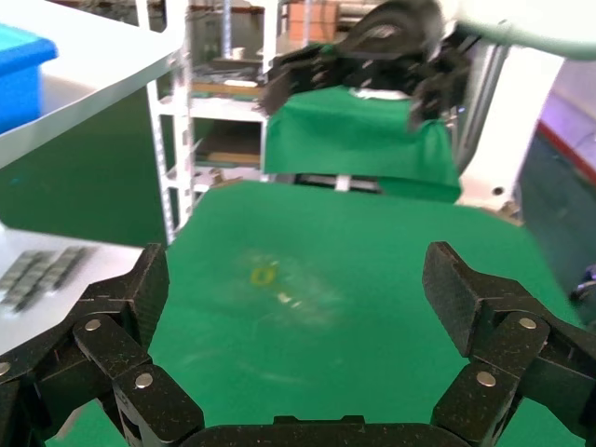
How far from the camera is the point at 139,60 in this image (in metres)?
0.507

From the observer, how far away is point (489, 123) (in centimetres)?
188.3

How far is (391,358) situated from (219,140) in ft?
5.289

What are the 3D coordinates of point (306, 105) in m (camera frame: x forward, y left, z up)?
(1.283, -0.025, 0.370)

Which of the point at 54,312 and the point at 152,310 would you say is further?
the point at 54,312

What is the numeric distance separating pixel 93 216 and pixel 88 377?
2233 mm

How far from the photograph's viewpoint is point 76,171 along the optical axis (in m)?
2.449

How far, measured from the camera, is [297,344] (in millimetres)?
483

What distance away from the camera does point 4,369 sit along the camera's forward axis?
0.087m

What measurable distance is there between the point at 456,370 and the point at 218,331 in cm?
28.2

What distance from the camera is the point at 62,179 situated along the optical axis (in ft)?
7.714

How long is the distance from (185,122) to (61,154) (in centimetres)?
246.3

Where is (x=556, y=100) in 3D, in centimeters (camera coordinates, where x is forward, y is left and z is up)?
(364.2, -220.3, 105.9)

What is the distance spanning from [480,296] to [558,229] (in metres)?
2.762

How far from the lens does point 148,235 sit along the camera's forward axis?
1989 mm

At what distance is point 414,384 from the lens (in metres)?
0.457

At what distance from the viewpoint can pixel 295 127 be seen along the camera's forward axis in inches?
51.32

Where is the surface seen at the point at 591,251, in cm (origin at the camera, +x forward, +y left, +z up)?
(230.6, -158.4, -15.4)

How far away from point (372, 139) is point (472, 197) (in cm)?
95.9

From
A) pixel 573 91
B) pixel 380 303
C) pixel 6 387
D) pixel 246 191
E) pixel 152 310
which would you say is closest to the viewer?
pixel 6 387

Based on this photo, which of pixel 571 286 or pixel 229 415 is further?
pixel 571 286

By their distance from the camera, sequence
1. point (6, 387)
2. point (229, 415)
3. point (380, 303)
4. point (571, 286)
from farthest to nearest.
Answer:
1. point (571, 286)
2. point (380, 303)
3. point (229, 415)
4. point (6, 387)
